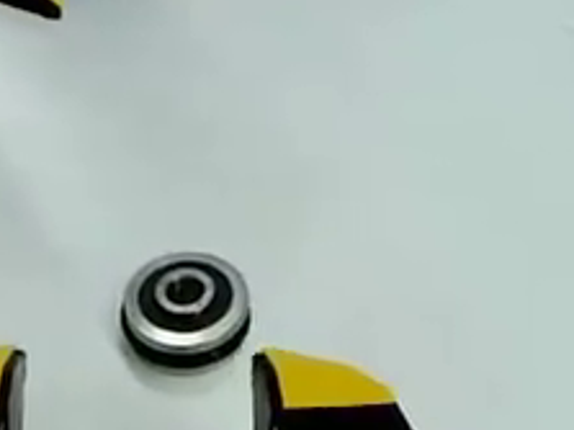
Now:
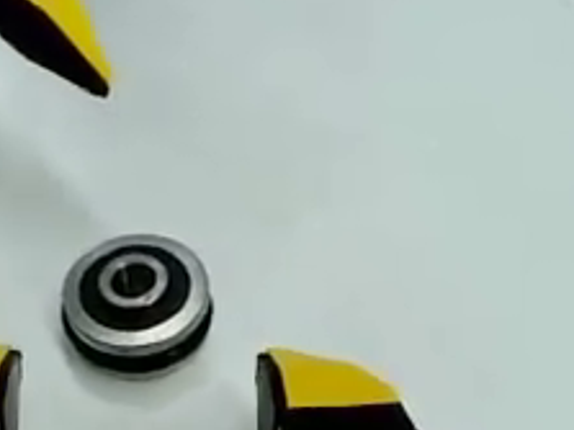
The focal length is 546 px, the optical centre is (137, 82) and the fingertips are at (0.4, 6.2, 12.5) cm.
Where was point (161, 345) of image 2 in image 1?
[207, 346]
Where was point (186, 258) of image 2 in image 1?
[228, 272]
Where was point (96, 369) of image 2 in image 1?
[150, 366]
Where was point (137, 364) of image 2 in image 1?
[185, 361]
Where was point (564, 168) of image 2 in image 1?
[557, 188]
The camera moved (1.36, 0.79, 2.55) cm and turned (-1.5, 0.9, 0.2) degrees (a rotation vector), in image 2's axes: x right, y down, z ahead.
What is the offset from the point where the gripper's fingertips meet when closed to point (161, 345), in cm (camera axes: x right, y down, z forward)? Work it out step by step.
In image 1: (207, 346)
Lens distortion: too large to triangulate
Depth by eye ≈ 13.0 cm
Right of the camera ≈ 0.6 cm
Down from the camera ≈ 6.8 cm
Offset = (right, down, depth) − fingertips = (0.6, 6.8, 13.0) − (0.4, 6.2, 12.5) = (0.2, 0.6, 0.5) cm
Between the fingers? yes
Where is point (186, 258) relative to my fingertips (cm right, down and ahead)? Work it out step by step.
In image 1: (228, 272)
Lens distortion: too large to triangulate
Depth by eye ≈ 15.0 cm
Right of the camera ≈ 1.4 cm
Down from the camera ≈ 5.0 cm
Offset = (right, down, depth) − fingertips = (1.4, 5.0, 15.0) − (0.4, 6.2, 12.5) = (1.0, -1.2, 2.5) cm
Between the fingers? no
